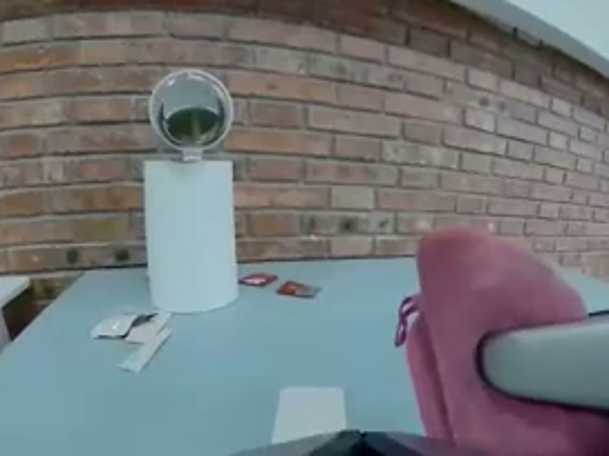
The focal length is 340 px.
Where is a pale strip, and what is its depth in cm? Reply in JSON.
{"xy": [307, 412], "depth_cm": 28.4}
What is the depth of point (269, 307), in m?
0.50
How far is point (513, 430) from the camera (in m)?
0.12
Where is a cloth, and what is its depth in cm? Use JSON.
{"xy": [457, 309], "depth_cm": 13.7}
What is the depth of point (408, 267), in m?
0.78
